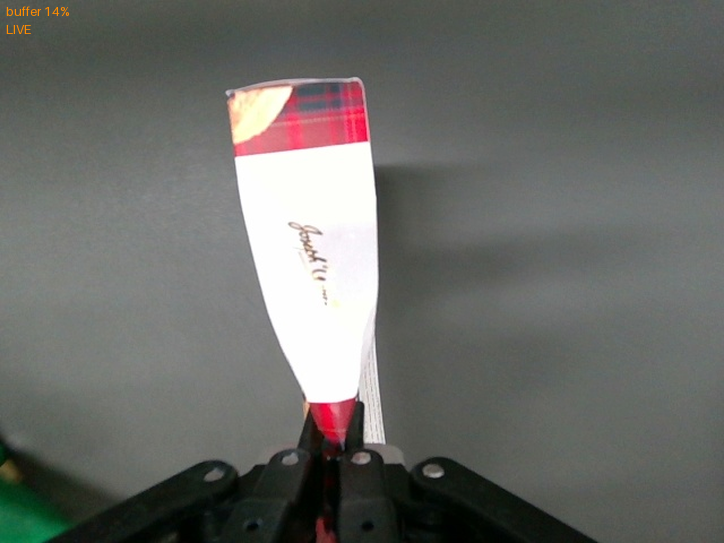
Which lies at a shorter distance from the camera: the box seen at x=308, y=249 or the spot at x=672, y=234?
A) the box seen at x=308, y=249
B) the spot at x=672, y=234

A

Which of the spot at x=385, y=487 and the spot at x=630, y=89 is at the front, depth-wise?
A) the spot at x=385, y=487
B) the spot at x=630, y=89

A

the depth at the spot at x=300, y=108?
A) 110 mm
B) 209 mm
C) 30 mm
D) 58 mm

A

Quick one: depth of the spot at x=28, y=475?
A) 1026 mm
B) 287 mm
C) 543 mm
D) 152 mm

B

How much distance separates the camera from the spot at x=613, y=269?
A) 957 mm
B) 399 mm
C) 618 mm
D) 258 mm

D

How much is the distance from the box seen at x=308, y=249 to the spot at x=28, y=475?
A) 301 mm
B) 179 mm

A

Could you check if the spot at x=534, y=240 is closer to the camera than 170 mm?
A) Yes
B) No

B

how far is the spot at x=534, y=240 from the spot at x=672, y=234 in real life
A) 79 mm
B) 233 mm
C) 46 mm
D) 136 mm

A

